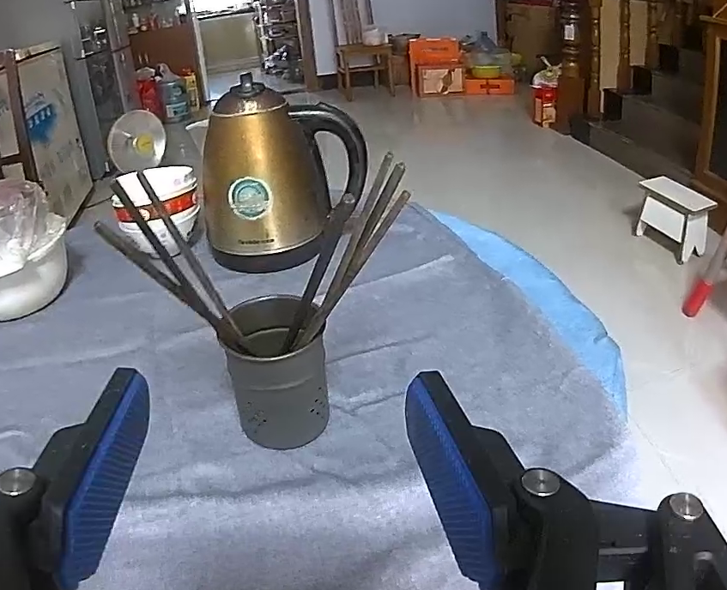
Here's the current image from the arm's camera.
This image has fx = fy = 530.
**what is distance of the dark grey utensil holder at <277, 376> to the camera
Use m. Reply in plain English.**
Roughly 0.4 m.

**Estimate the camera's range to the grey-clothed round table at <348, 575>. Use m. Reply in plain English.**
The depth is 0.3 m.

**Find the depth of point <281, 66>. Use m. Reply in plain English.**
4.7 m from the camera.

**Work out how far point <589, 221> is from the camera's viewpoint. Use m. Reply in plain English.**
It's 2.1 m away.

